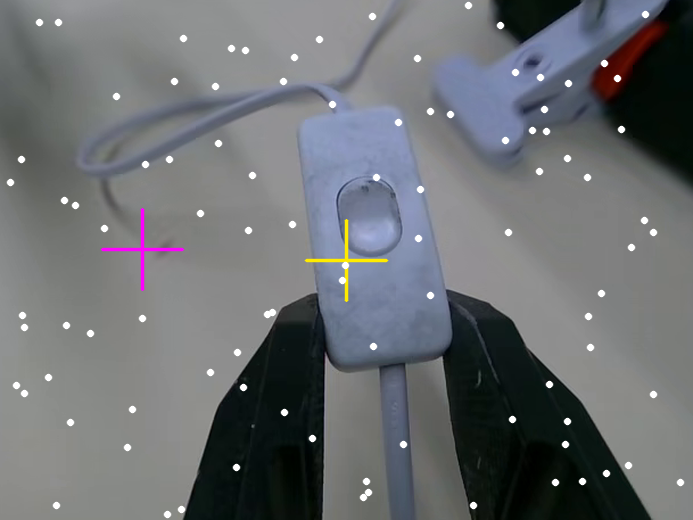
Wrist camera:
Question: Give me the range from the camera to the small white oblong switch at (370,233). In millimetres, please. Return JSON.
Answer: {"answer_mm": 88}

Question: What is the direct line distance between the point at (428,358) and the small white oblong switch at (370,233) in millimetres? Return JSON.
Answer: {"answer_mm": 26}

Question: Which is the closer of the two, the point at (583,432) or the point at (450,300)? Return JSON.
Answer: {"answer": "point at (583,432)"}

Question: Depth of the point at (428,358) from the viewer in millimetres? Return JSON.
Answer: {"answer_mm": 82}

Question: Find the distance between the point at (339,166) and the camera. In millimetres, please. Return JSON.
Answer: {"answer_mm": 93}

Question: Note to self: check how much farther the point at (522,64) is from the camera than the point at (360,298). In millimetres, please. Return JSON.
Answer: {"answer_mm": 131}

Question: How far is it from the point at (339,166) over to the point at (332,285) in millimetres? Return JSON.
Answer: {"answer_mm": 25}

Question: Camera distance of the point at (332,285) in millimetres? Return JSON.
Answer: {"answer_mm": 85}

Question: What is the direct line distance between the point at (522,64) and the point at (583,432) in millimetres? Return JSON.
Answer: {"answer_mm": 201}

